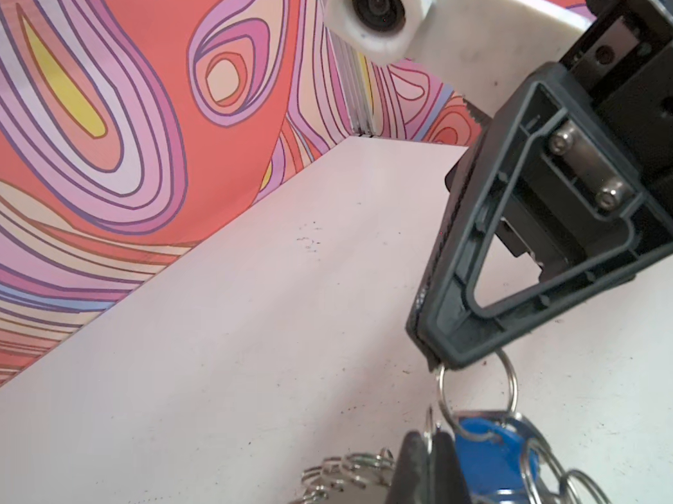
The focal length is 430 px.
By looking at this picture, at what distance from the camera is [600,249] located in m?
0.12

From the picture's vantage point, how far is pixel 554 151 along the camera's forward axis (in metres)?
0.12

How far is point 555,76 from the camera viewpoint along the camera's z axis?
11.8cm

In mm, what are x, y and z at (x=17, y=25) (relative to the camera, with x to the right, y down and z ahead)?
(-343, -239, 546)

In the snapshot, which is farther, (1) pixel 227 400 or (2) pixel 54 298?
(2) pixel 54 298

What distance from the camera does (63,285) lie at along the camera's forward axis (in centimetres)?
63.1

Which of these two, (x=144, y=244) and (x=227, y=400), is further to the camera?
(x=144, y=244)

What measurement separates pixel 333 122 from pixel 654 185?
82.2 cm

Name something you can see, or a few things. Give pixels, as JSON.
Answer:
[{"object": "blue-tagged key", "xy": [493, 460]}]

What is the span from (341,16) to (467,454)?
0.16 meters

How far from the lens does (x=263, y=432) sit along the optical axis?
40.6 cm

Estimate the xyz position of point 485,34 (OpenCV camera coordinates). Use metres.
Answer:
(0.052, -0.071, 0.138)

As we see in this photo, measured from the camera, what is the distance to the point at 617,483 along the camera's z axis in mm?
274

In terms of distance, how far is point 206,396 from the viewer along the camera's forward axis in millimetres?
461

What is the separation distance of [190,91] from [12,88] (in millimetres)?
201

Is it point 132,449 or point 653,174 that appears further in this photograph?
point 132,449

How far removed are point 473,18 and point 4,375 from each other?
663 millimetres

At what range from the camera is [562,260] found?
5.21 inches
